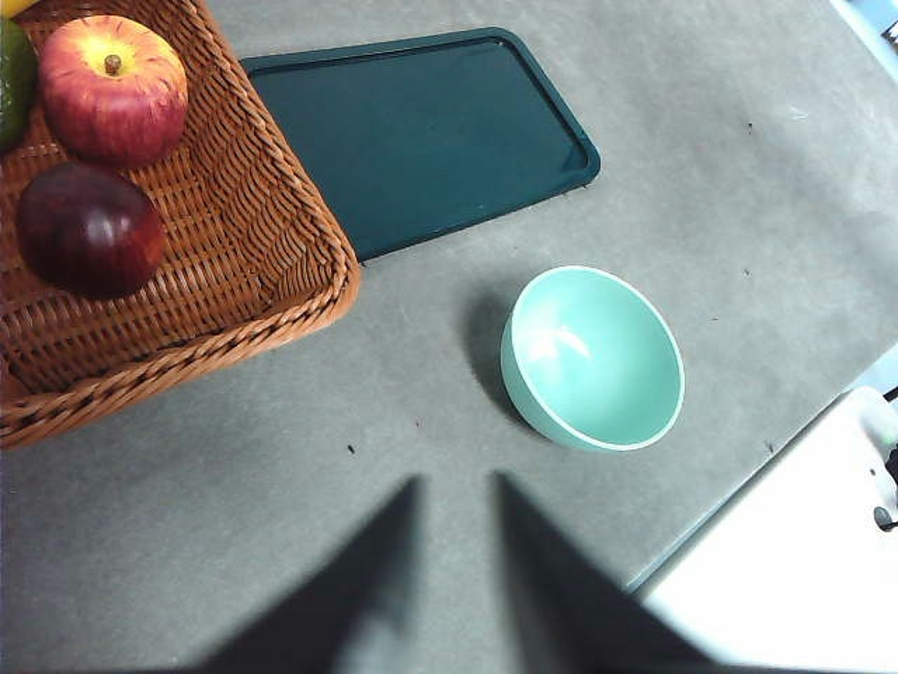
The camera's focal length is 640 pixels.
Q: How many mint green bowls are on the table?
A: Just one
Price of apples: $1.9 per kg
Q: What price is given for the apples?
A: The apples cost $1.9 per kg.
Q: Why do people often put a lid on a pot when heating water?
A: A lid keeps the heat in, so the water boils sooner.
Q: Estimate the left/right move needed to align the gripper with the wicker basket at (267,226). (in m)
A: left 0.108 m
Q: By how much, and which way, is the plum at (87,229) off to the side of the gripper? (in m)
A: left 0.164 m
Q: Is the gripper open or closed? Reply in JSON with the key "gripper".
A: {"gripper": "open"}
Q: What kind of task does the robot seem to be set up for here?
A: Picking and placing tabletop items
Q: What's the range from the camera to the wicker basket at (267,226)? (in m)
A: roughly 0.356 m
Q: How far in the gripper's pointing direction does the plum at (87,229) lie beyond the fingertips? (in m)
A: roughly 0.174 m
